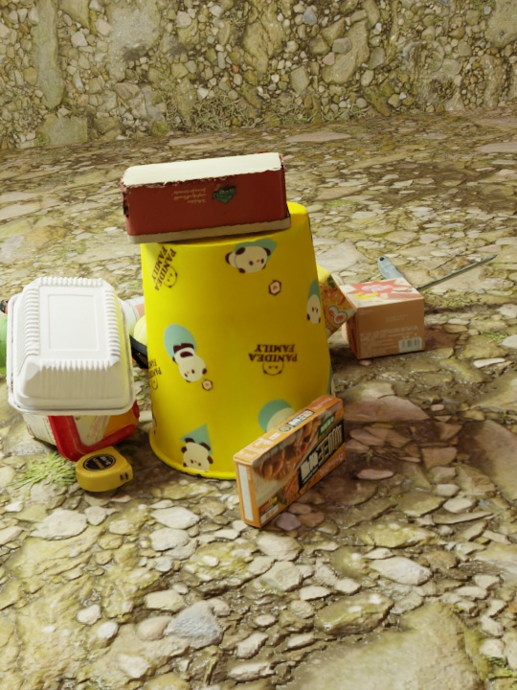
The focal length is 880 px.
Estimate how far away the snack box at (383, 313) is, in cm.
120.7
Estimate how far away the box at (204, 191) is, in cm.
89.9
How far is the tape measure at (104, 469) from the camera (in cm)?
95.3
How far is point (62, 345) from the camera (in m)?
0.936
